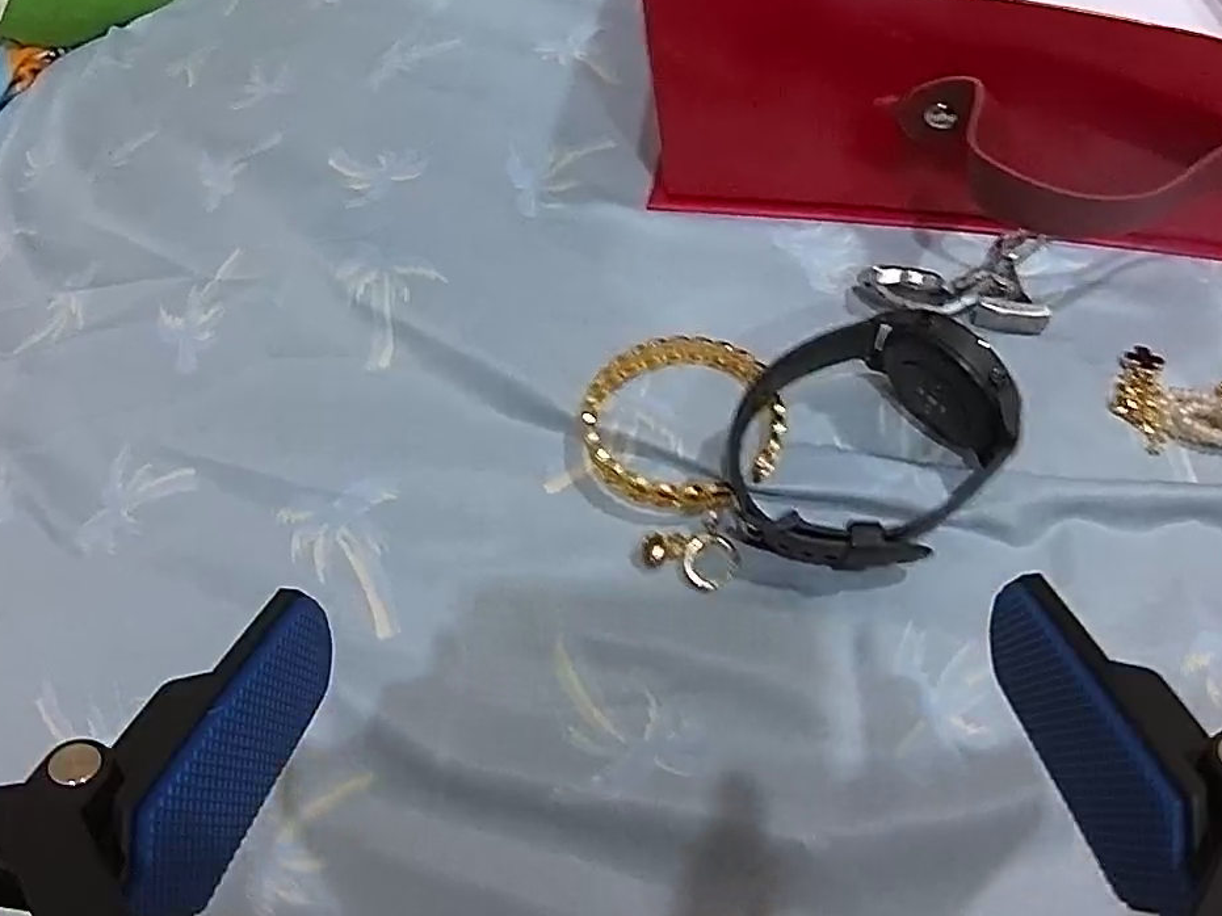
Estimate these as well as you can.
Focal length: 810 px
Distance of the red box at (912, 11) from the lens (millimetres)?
215 mm
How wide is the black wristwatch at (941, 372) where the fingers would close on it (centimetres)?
7.5 cm
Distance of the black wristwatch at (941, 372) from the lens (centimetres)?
20.2 cm
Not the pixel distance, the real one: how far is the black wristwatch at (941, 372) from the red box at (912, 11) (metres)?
0.106 m
